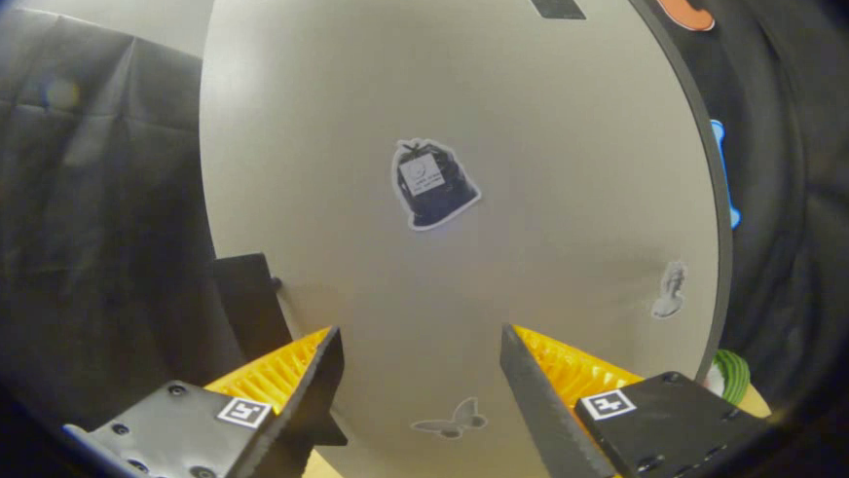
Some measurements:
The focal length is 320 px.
Q1. Does the dark bag-shaped sticker near <435, 188> measure wider than 2 cm across?
A1. yes

Q2. Give me the range from the camera to the small sticker near <608, 404>.
A2. 6.3 cm

Q3. i need the depth for the dark bag-shaped sticker near <435, 188>
A3. 19.0 cm

